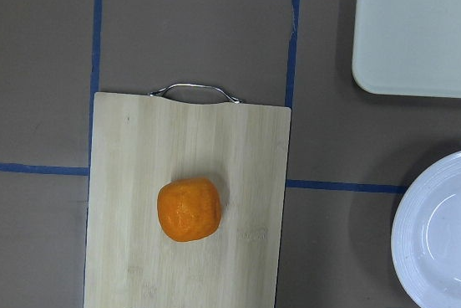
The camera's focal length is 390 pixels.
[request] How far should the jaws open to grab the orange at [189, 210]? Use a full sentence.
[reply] The width across the orange at [189, 210] works out to 2.7 inches.
